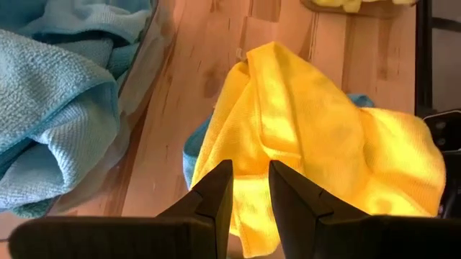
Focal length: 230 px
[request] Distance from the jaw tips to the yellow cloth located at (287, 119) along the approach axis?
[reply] 12.2 cm.
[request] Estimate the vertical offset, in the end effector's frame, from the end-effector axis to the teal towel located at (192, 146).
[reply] Down by 4.5 cm.
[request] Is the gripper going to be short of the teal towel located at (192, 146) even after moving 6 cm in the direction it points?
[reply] Yes.
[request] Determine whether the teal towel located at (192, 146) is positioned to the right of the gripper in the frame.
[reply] No.
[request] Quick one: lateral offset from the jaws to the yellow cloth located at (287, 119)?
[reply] Right by 4.3 cm.
